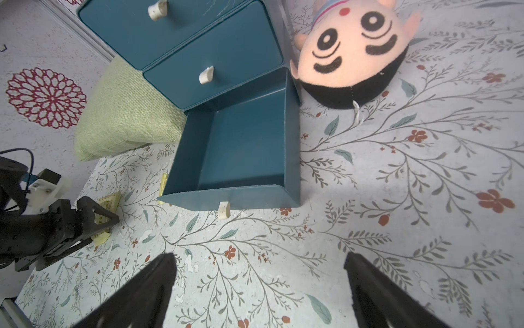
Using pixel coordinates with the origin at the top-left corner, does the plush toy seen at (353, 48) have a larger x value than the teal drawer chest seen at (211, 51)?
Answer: yes
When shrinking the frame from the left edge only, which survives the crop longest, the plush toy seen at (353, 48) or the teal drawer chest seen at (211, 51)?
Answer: the plush toy
